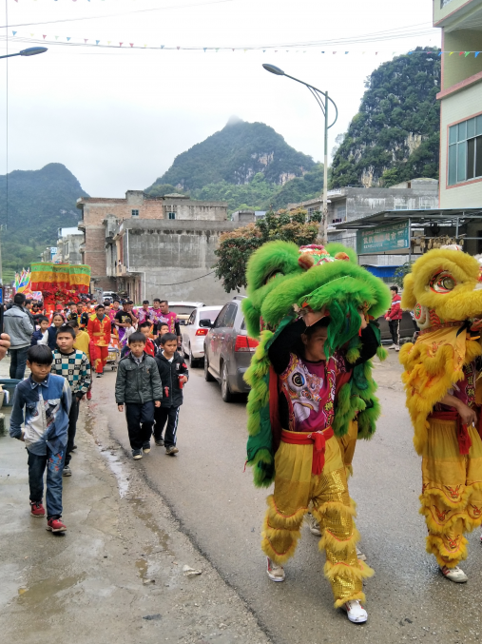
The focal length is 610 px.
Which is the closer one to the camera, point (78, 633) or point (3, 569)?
point (78, 633)

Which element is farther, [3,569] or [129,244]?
[129,244]

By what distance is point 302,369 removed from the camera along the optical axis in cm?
365

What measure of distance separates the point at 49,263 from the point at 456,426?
847 inches

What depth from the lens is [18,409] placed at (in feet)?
16.3

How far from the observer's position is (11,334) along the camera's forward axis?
1103cm

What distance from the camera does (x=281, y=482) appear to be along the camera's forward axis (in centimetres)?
362

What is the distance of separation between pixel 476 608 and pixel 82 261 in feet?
217

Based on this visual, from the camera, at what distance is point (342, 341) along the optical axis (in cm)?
355

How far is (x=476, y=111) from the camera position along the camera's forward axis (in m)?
18.6

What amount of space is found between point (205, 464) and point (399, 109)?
6113 centimetres

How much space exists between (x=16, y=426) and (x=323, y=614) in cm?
286

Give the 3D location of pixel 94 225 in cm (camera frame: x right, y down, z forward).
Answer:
(-1401, -920, 5904)

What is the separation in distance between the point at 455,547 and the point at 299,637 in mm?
1171

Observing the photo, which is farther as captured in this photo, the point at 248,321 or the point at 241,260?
the point at 241,260

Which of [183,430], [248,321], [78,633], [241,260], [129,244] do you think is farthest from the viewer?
[129,244]

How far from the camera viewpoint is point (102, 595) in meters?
3.79

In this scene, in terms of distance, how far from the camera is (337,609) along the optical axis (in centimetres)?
346

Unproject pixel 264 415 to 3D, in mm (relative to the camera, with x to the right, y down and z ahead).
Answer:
(143, 557, 3627)

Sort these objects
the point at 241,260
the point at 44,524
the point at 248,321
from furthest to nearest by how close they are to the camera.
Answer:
1. the point at 241,260
2. the point at 44,524
3. the point at 248,321

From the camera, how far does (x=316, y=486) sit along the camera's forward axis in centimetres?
357

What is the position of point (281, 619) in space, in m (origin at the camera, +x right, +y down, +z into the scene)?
(0.23, 1.68, 3.40)

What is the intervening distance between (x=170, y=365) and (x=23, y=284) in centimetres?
1808
